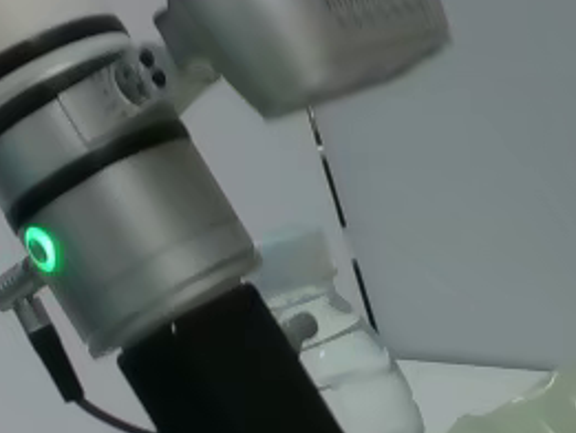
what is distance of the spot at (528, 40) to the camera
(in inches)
30.8 in
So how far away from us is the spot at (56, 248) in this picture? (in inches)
13.9 in
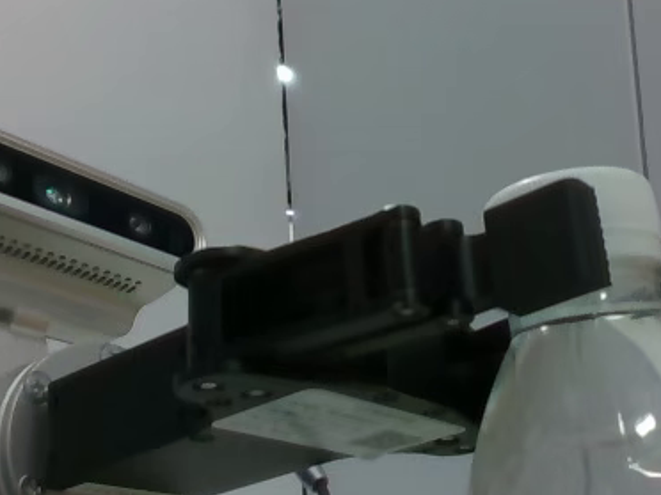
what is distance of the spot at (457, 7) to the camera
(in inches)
30.2 in
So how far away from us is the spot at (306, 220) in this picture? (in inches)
36.6 in
